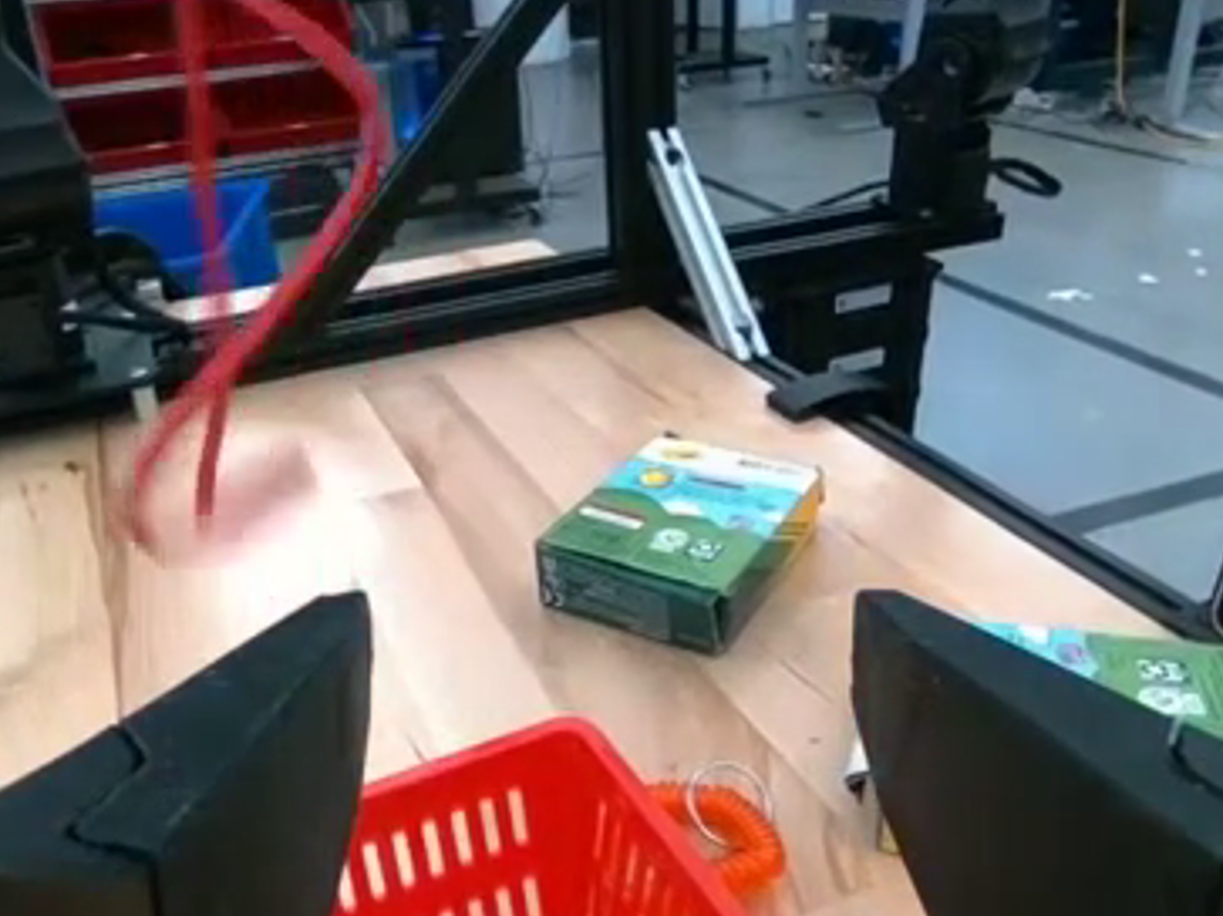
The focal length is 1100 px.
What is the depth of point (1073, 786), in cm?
7.1
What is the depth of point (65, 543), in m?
0.468
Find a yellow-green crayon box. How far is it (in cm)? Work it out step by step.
Location: (665, 550)
Edge pixels: (573, 505), (779, 568)
Apparent size = sqrt((779 - 573)^2 + (568 - 505)^2) = 215 px
Actual size: about 7.8 cm
Depth = focal length * actual size / apparent size = 1100 * 7.8 / 215 = 39.9 cm
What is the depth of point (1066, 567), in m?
0.401
